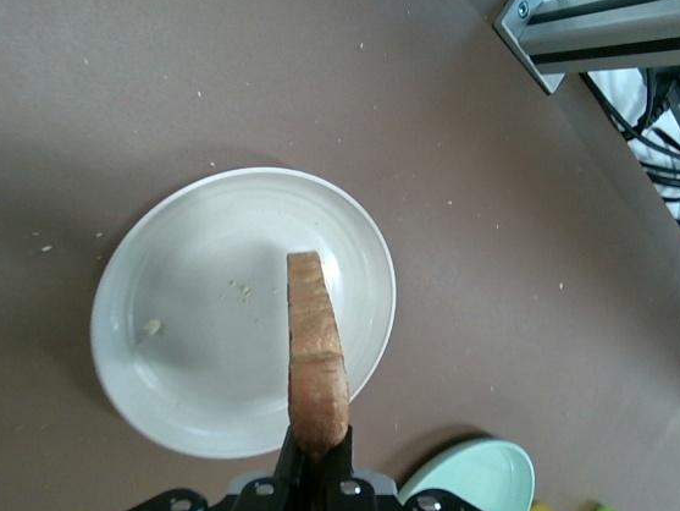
Which is closer: the slice @ (315, 355), the plate @ (184, 341)?
the slice
At what distance from the camera does the spot at (15, 404) appear?
27.7 cm
Judging from the image, how far is the spot at (151, 176) from the spot at (581, 395)?
53.1 cm
which one is more distant the spot at (449, 10) or the spot at (151, 176)
the spot at (449, 10)
what is distance of the spot at (479, 467) to the camera
48.7 cm
What is the range offset of the spot at (581, 395) behind the spot at (374, 5)?
24.1 cm
